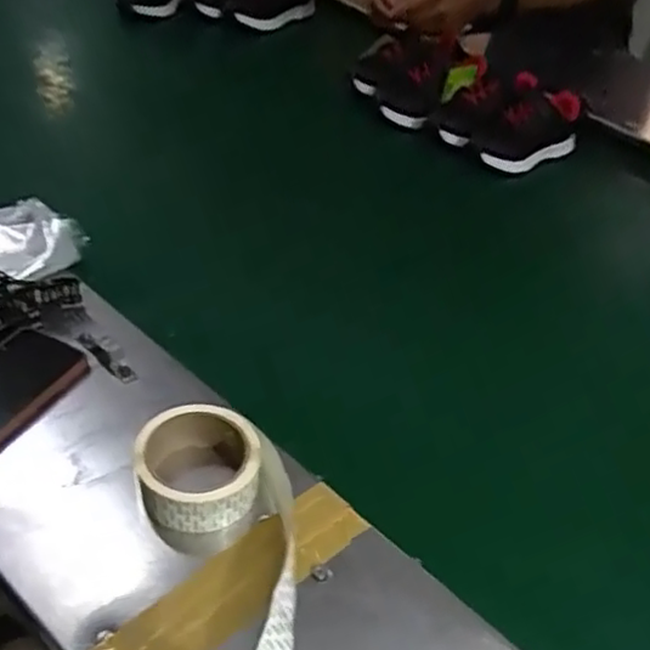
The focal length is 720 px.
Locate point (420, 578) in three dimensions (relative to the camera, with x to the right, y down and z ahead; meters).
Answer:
(0.074, 0.195, 0.526)

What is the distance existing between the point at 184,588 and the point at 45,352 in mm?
280

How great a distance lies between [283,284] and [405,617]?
106.4cm

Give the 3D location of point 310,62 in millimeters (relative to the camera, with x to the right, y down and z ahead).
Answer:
(-28, -420, 1374)

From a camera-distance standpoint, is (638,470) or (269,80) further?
(269,80)

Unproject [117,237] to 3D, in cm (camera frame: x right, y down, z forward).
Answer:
(-41.1, -15.3, 149.5)

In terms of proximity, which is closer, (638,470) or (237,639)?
(237,639)

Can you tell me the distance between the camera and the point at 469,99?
43.86 inches

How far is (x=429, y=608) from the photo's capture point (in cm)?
50.3

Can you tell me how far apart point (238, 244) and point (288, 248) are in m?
0.135

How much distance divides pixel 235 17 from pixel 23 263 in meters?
0.737

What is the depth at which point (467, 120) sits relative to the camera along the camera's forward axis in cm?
109.7

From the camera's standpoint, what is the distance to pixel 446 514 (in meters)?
1.043

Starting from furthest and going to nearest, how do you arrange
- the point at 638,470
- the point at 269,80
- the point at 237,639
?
1. the point at 269,80
2. the point at 638,470
3. the point at 237,639

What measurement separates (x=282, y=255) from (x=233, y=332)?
0.858 feet

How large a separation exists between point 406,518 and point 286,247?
0.626 m

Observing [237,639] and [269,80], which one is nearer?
[237,639]

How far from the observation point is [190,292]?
1.594 metres

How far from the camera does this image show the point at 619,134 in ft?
3.717

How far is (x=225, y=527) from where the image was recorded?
1.773ft

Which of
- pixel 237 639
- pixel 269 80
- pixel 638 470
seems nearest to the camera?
pixel 237 639

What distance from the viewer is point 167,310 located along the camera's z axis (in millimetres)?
1582

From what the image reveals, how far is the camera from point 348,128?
125.8 cm
